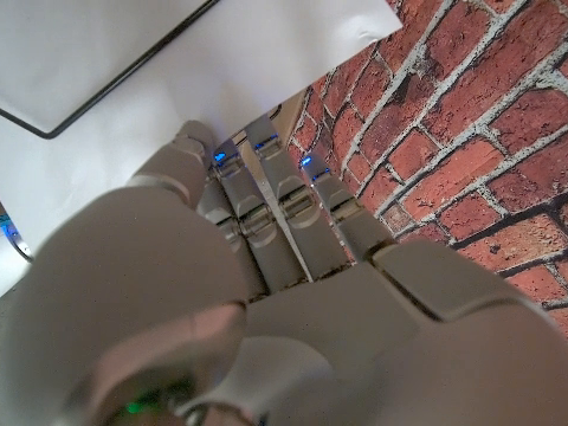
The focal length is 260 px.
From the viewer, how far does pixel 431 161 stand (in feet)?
1.546

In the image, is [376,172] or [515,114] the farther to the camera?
[376,172]

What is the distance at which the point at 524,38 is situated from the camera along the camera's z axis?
1.039 ft

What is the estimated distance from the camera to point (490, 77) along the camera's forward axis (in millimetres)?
357

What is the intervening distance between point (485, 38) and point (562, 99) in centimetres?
11.3

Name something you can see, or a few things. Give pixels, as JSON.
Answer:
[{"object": "sheet", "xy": [101, 107]}, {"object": "holder", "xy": [64, 126]}]

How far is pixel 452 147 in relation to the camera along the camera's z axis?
43.6cm

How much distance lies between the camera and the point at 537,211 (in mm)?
377

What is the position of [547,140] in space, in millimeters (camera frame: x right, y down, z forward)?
(337, -85, 339)

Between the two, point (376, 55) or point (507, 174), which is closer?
point (507, 174)

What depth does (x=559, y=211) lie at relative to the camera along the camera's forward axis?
1.172 feet

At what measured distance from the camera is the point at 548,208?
36.5 cm

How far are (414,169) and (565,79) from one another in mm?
220

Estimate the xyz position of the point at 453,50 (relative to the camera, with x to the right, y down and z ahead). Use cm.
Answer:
(24.0, -21.1, 37.8)

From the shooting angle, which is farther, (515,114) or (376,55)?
(376,55)

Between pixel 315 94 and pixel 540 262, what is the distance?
0.525 meters

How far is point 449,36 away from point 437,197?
0.236 m

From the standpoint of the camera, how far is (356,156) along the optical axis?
2.004 ft
